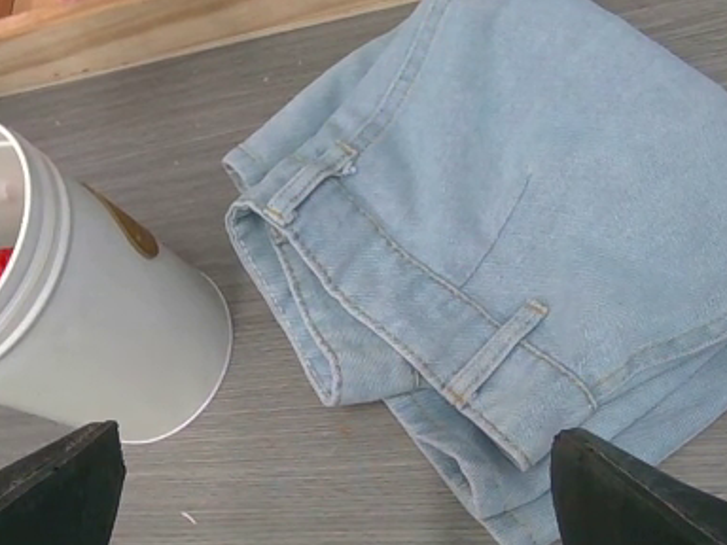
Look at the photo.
Q1. From the camera's view, to reach the denim cloth at (515, 231), which way must the brown oval label at (141, 239) travel horizontally?
A1. Right

Q2. moving the gripper 400 mm forward: do the fingertips end up short of the brown oval label at (141, 239)?
A2. No

